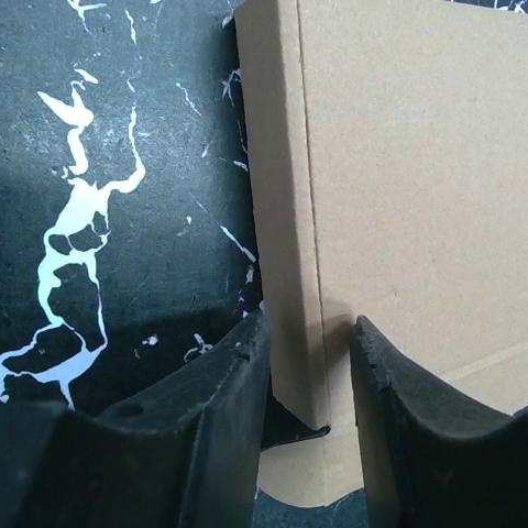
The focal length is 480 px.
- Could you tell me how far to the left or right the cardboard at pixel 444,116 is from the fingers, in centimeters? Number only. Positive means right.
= 4.6
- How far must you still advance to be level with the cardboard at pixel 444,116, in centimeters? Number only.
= 5.8
